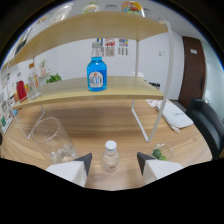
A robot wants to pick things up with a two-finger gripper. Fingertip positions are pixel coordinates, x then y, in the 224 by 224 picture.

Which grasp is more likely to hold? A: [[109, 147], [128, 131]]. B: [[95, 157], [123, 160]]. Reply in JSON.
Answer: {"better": "B", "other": "finger_hits_object"}

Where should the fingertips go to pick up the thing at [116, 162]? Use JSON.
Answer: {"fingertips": [[96, 153], [122, 158]]}

